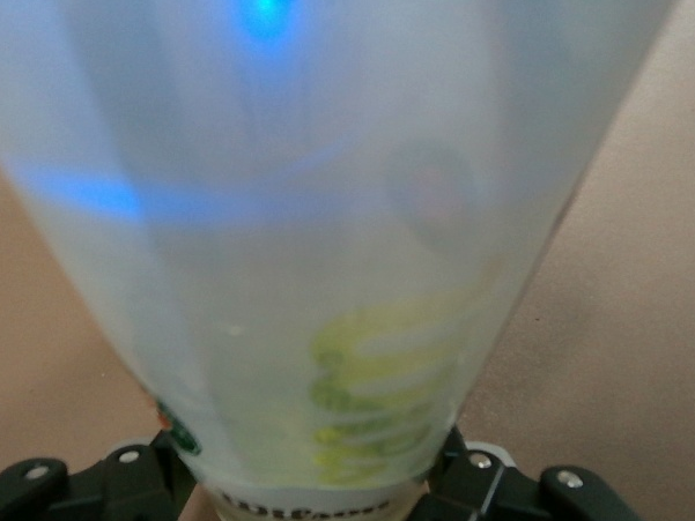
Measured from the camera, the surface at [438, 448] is 13 cm away.
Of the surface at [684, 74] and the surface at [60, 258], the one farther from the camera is the surface at [684, 74].
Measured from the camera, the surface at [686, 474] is 18 cm away.
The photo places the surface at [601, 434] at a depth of 19 cm.
